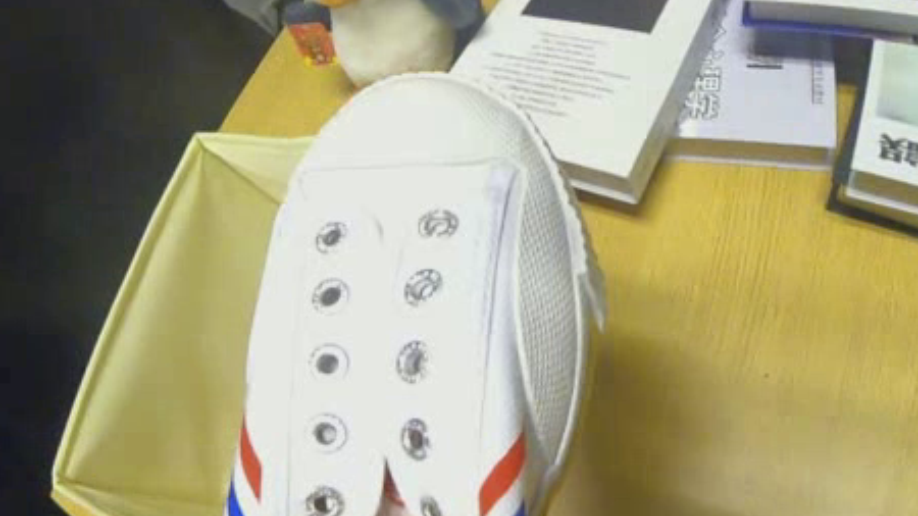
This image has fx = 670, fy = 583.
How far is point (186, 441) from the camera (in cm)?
40.7
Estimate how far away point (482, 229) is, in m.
0.135
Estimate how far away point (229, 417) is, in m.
0.446
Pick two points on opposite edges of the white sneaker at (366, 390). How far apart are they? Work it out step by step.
Real span ≈ 7.3 cm
Opposite edges: (244, 368), (576, 429)
Span in the image = √((576 − 244)² + (429 − 368)²) = 338 px
